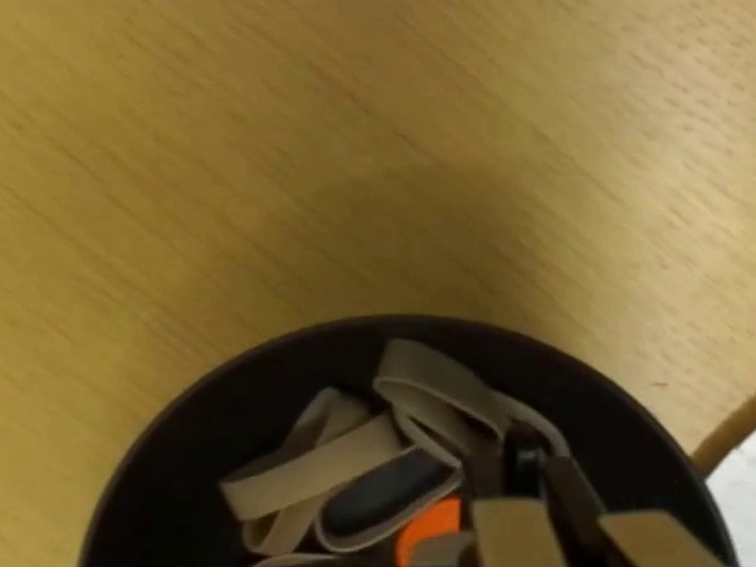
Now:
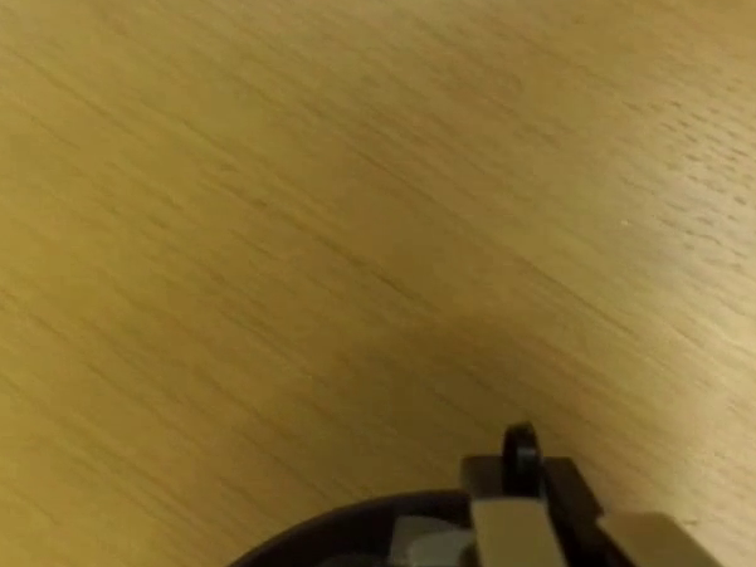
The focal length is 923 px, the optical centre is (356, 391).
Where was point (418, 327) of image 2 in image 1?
[427, 183]
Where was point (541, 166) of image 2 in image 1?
[559, 35]
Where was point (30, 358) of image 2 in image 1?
[49, 183]
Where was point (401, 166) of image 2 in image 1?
[425, 22]
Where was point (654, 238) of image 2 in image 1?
[657, 116]
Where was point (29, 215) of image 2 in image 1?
[51, 37]
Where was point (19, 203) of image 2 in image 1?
[41, 23]
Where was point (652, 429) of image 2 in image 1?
[632, 296]
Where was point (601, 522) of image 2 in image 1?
on the gripper
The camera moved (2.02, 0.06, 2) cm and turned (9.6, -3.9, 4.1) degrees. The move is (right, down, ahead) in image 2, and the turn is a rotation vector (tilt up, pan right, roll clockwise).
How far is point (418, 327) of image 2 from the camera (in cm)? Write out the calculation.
Same point in image 1: (427, 183)
Lens distortion: small
Without the rotation = (427, 183) rotated by (-9.6, 3.9, -4.1) degrees = (479, 333)
Shift in x = 479 − 418 = 61 px
Pixels from centre = 479 − 356 = 123 px
Depth = (focal length × move right − pixels from centre × move ahead) / shift = (923 × 2.02 − 123 × 2) / 61 = (1864.46 − 246) / 61 = 1618.46 / 61 = 26.5 cm
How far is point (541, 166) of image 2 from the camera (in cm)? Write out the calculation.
Same point in image 1: (559, 35)
Lens distortion: small
Without the rotation = (559, 35) rotated by (-9.6, 3.9, -4.1) degrees = (594, 184)
Shift in x = 594 − 541 = 53 px
Pixels from centre = 594 − 356 = 238 px
Depth = (focal length × move right − pixels from centre × move ahead) / shift = (923 × 2.02 − 238 × 2) / 53 = (1864.46 − 476) / 53 = 1388.46 / 53 = 26.2 cm
